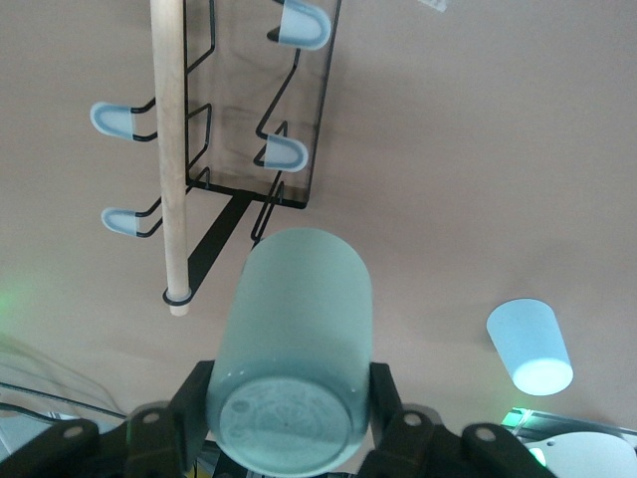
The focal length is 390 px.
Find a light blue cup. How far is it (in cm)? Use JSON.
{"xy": [531, 347], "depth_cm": 39.1}
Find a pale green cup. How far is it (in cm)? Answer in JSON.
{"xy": [300, 329], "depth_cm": 13.3}
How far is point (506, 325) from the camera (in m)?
0.428
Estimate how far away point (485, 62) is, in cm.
31.5
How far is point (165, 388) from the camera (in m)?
0.622
